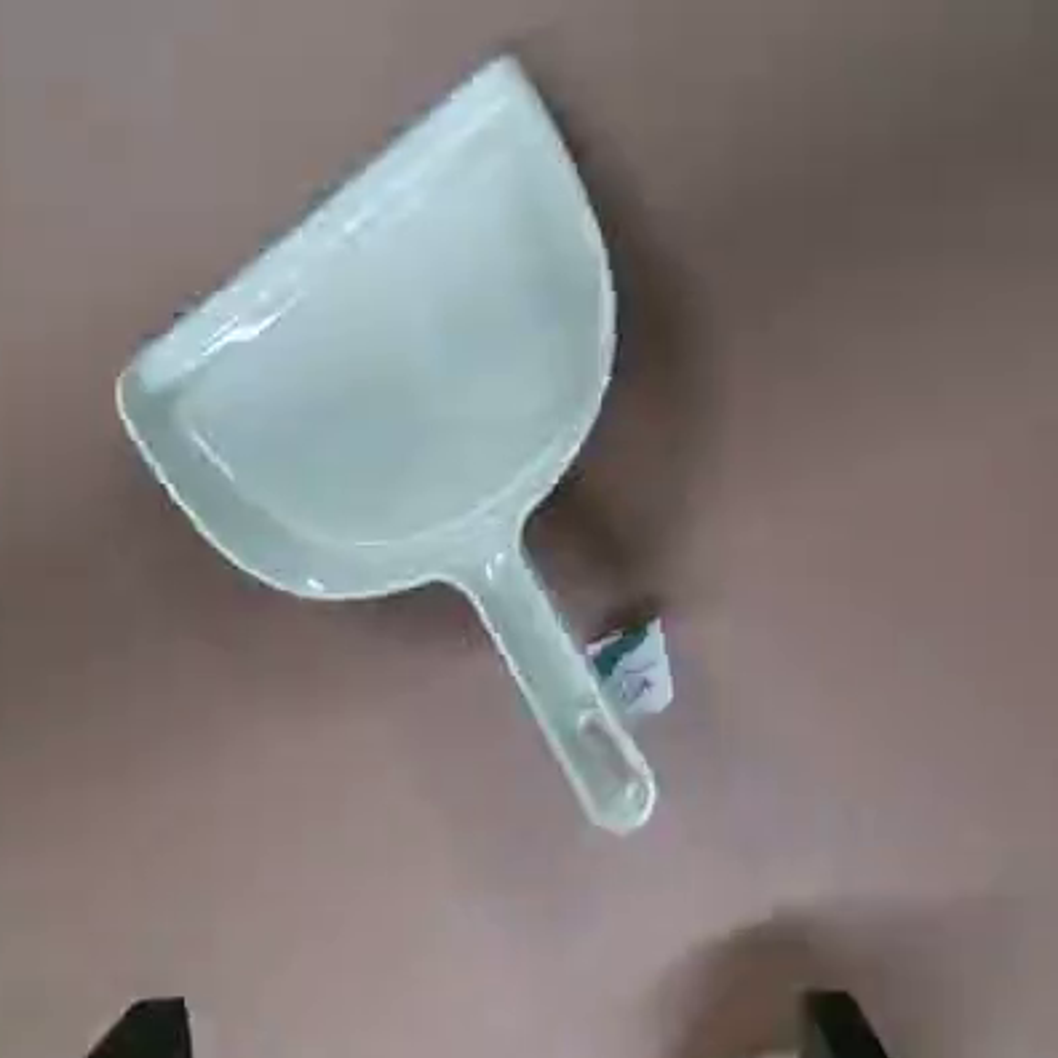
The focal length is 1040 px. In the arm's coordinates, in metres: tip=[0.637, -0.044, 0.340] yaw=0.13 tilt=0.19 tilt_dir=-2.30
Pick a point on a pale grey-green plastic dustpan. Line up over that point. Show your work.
Pale grey-green plastic dustpan: pixel (364, 412)
Going straight down, the gripper lands at: (651, 584)
Offset right in the picture ≈ -0.132 m
Offset up in the picture ≈ 0.078 m
Picture right, in the arm's axes = (cos(yaw), sin(yaw)) = (cos(0.13), sin(0.13)) = (0.992, 0.130)
Picture up, in the arm's axes = (-sin(yaw), cos(yaw)) = (-0.130, 0.992)
Move = offset right · picture right + offset up · picture up = -0.132 · (0.992, 0.130) + 0.078 · (-0.130, 0.992) = (-0.141, 0.060) m
Goal = tip + move = (0.637, -0.044) + (-0.141, 0.060) = (0.496, 0.016) m
Length of the move = √((-0.141)² + 0.060²) = 0.153 m
Already lined up (within 0.02 m)? 0.153 ≥ 0.02, so no
